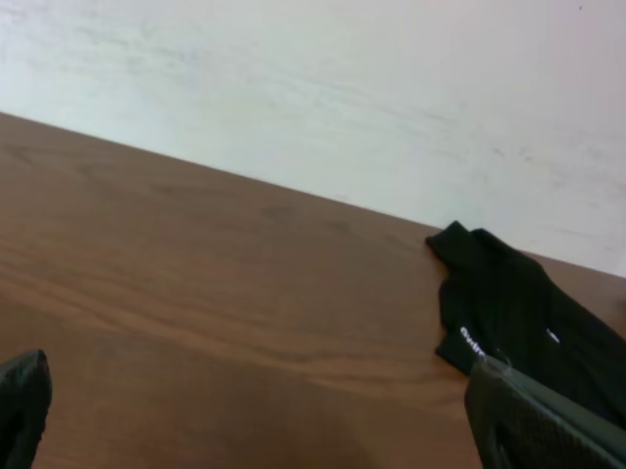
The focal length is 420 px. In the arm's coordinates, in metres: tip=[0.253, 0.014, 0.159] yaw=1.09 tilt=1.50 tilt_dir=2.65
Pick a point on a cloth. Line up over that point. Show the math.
Cloth: pixel (513, 319)
Going straight down, the gripper lands: below the picture
Error right in the picture ≈ 0.291 m
Error up in the picture ≈ 0.269 m
Picture right, in the arm's axes = (cos(yaw), sin(yaw)) = (cos(1.09), sin(1.09)) = (0.462, 0.887)
Picture up, in the arm's axes = (-sin(yaw), cos(yaw)) = (-0.887, 0.462)
Move = error right × picture right + error up × picture up = 0.291 × (0.462, 0.887) + 0.269 × (-0.887, 0.462) = (-0.104, 0.382) m
Target = tip + move = (0.253, 0.014) + (-0.104, 0.382) = (0.149, 0.396) m
Length of the move = √((-0.104)² + 0.382²) = 0.396 m
Lined up before the move (within 0.02 m)? 0.396 ≥ 0.02, so no
